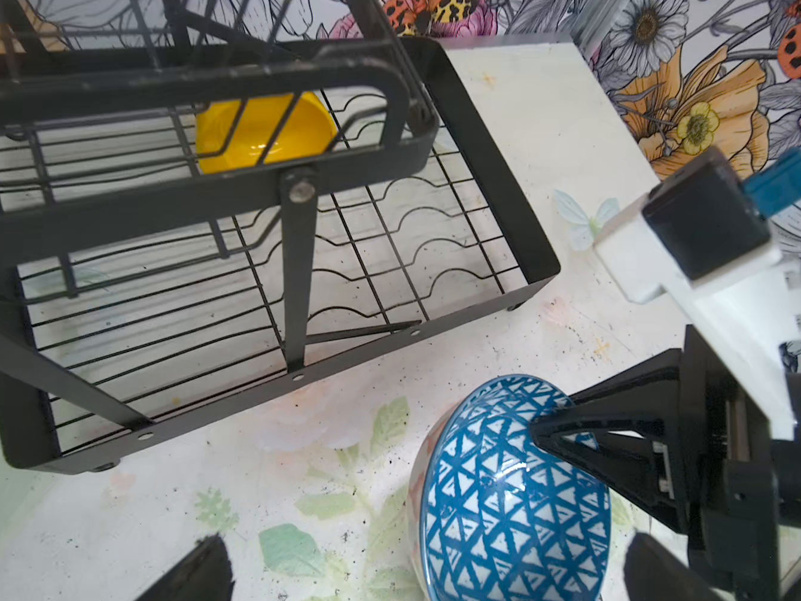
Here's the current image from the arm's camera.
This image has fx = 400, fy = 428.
Q1. How far should you strafe to line up with the blue-patterned bowl seen at x=514, y=537? Reply in plain English.
A1. Estimate: 4.8 cm to the right.

Q2. What advance is still needed to bring the fingertips level with the blue-patterned bowl seen at x=514, y=537? Reply in plain English.
A2. About 9.3 cm along the axis.

Q3. How far am I from the dish rack seen at x=91, y=205, measured at the fingertips? Reply in plain English.
A3. My estimate: 11.6 cm.

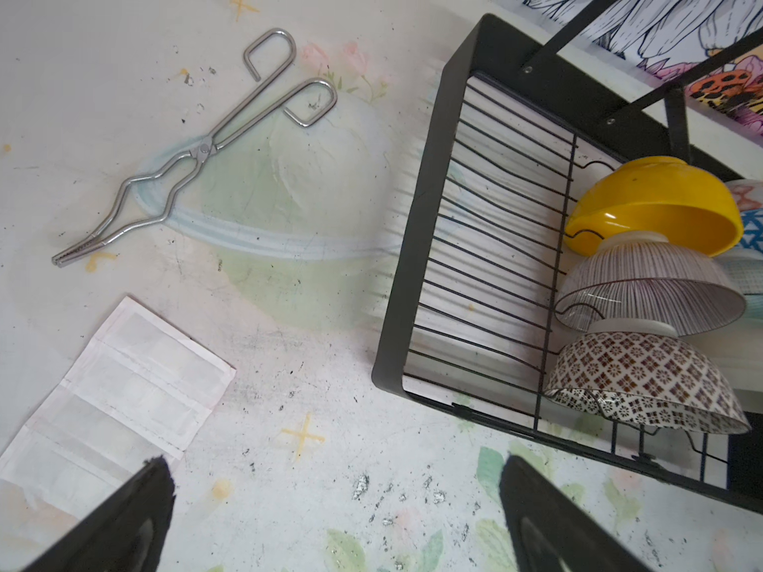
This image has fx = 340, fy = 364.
Q4. How far should you strafe to line up with the pink-striped bowl seen at x=644, y=279? Reply in plain English.
A4. Estimate: 20.9 cm to the right.

Q5. What advance is still needed to bring the fingertips level with the pink-striped bowl seen at x=644, y=279? Reply in plain English.
A5. About 14.2 cm along the axis.

Q6. How far am I from the yellow bowl seen at x=660, y=195, measured at the fingertips? Reply in plain English.
A6. My estimate: 28.1 cm.

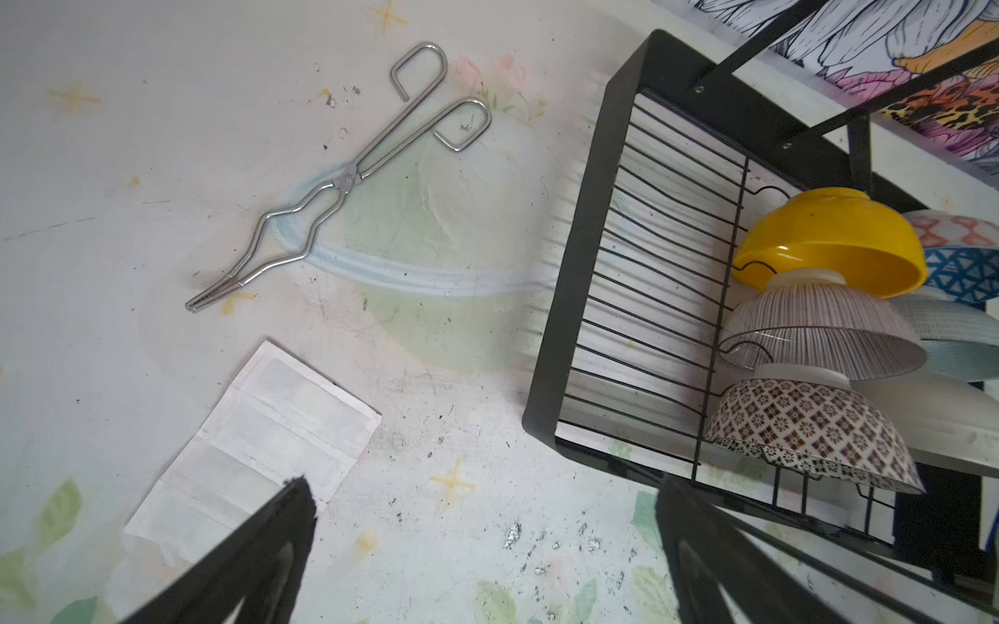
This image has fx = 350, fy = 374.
Q7. How far should you strafe to line up with the yellow bowl seen at x=834, y=230? Reply in plain English.
A7. Estimate: 21.2 cm to the right.

Q8. What advance is still needed to bring the fingertips level with the dish rack seen at x=702, y=154? Reply in plain English.
A8. About 29.5 cm along the axis.

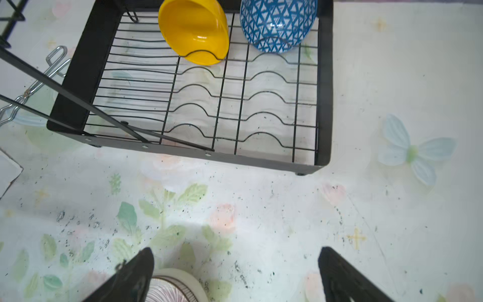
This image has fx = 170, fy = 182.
Q9. How far should you strafe to line up with the blue bowl seen at x=275, y=22? Reply in plain English.
A9. Estimate: 6.4 cm to the right.

Q10. What advance is still needed to bring the fingertips level with the blue bowl seen at x=275, y=22? Reply in plain English.
A10. About 26.1 cm along the axis.

